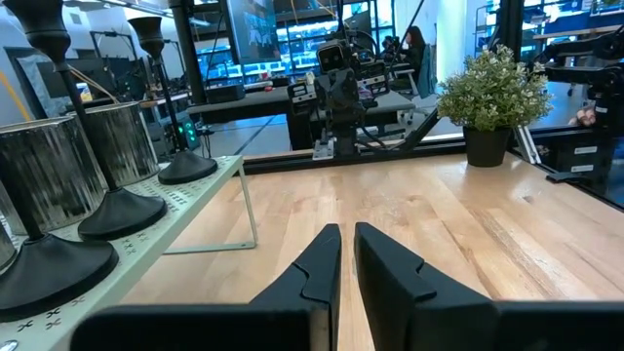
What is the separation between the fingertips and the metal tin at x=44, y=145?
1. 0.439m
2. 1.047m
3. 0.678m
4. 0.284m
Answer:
4
